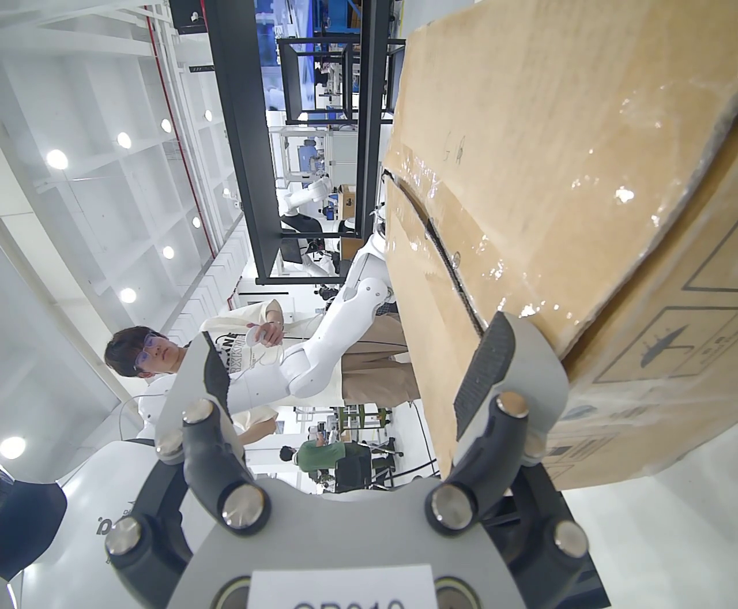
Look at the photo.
(1) What distance separates the spot at pixel (x=437, y=94) from the camera in cm? No need to be exact. Format: JSON
Solution: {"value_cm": 17}
(2) How much more distant from the viewpoint is the spot at pixel (x=339, y=323) than the spot at pixel (x=447, y=65) in cm? No need to be exact. Format: JSON
Solution: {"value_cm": 37}
(3) Next: the spot at pixel (x=115, y=153) or the spot at pixel (x=571, y=216), which is closer to the camera? Format: JSON
Solution: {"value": "spot at pixel (x=571, y=216)"}
